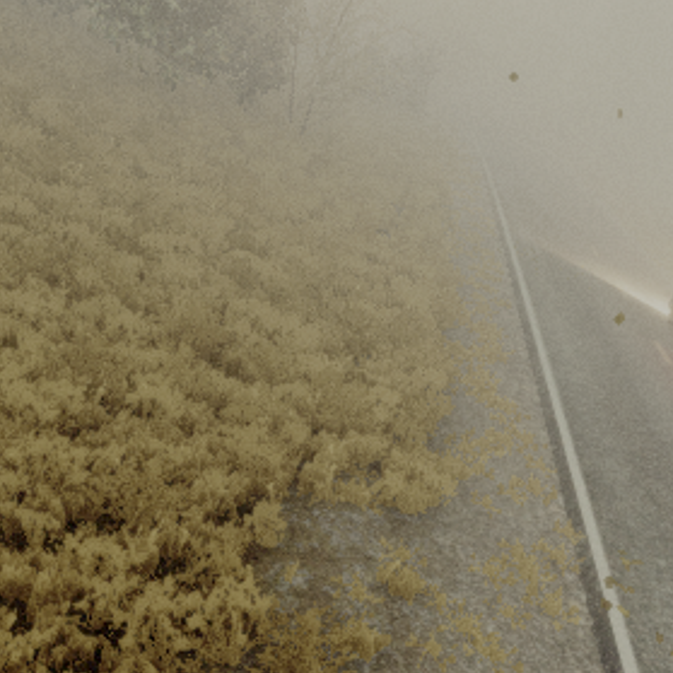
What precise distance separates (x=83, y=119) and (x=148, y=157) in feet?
6.16

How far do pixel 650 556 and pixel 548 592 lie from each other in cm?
197

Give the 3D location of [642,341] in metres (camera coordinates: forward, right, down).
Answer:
(18.70, 7.65, 0.16)

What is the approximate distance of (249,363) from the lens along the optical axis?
10.2 metres

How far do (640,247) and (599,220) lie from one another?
226 cm

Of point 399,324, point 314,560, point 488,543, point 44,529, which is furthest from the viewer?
point 399,324

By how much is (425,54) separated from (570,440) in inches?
1315

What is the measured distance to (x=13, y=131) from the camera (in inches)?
568

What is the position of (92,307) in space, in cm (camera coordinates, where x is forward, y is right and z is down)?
(1017, -298, -28)

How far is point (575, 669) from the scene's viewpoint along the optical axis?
7027 millimetres

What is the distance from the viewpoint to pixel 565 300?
19687mm

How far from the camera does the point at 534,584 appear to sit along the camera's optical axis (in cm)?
792

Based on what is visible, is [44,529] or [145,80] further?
[145,80]

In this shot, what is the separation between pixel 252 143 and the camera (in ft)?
70.8

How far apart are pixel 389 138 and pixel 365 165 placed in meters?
7.98

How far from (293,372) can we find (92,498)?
12.3 feet

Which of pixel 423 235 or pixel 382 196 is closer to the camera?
pixel 423 235

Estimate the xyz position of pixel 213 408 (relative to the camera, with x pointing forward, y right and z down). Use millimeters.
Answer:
(9046, -1376, 882)

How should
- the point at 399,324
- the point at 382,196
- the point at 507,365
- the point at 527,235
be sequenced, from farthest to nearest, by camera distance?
the point at 527,235, the point at 382,196, the point at 507,365, the point at 399,324

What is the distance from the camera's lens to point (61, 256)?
10658mm

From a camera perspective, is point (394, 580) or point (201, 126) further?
point (201, 126)

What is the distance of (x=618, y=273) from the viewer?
2564cm
